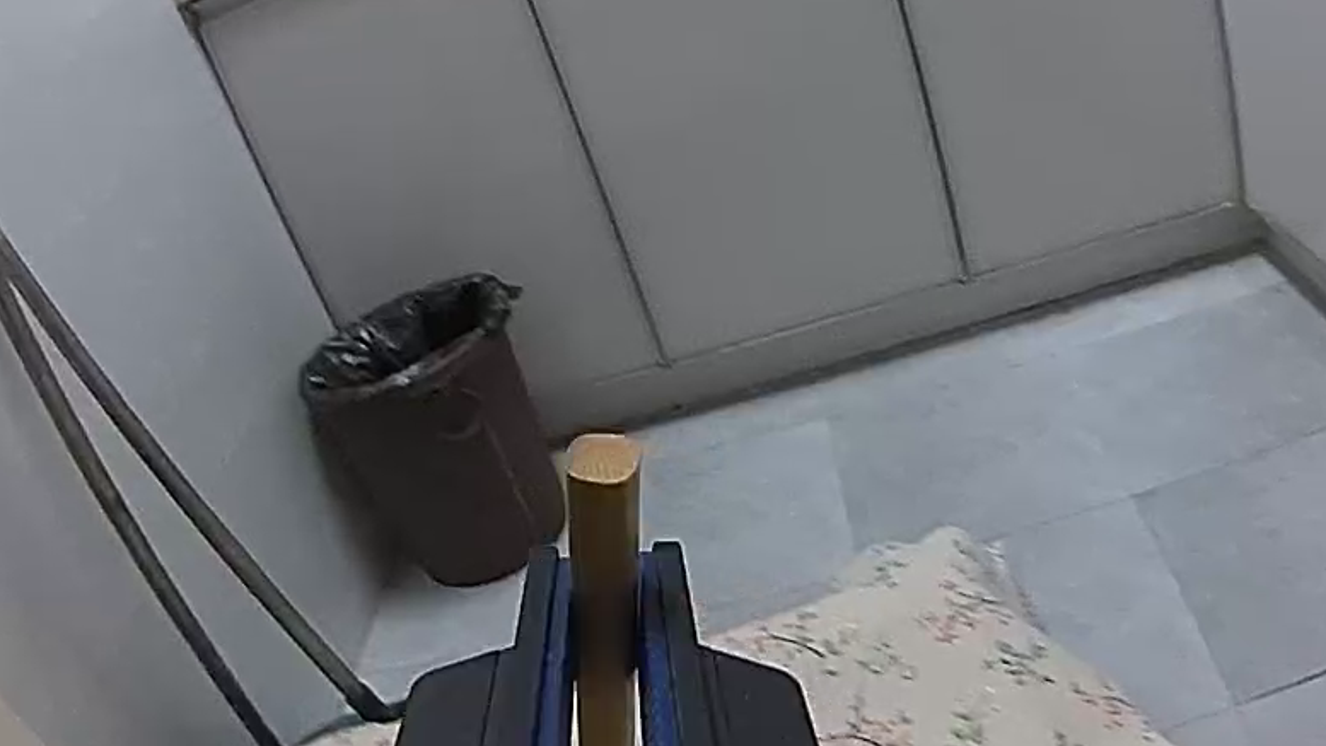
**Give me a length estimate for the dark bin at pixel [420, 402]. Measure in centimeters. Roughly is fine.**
36 centimeters

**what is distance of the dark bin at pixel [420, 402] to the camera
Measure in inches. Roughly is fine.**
44 inches

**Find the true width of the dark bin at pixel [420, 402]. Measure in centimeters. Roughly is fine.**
24 centimeters

